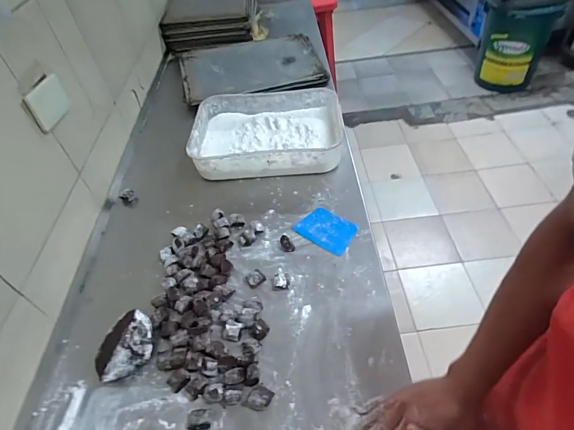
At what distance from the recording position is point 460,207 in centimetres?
188.5

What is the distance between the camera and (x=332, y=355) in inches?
24.81

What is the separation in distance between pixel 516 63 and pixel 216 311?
2555mm

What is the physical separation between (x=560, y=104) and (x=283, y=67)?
78.87 inches

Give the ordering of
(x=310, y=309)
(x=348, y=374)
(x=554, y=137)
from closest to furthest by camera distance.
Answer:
(x=348, y=374) → (x=310, y=309) → (x=554, y=137)

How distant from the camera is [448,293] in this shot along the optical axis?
159.0cm

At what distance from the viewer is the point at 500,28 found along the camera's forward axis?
2.162m

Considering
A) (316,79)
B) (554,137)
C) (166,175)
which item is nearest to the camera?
(166,175)

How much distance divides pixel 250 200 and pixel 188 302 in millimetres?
296

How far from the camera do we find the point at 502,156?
2.083 meters

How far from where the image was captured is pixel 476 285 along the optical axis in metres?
1.605

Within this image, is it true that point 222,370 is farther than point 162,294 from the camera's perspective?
No

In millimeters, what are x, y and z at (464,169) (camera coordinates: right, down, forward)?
(994, -255, 2061)

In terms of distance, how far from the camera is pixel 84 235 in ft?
2.668

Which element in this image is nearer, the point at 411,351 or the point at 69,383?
the point at 69,383

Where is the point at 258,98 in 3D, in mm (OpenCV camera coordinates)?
(-82, -332, 1076)

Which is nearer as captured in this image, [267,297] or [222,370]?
[222,370]

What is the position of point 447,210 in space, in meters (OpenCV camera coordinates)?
(0.814, -0.021, 1.874)

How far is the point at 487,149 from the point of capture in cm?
214.2

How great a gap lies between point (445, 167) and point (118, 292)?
72.51 inches

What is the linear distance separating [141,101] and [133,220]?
0.492 metres

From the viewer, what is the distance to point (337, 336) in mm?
653

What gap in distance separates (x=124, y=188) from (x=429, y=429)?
85.3 cm
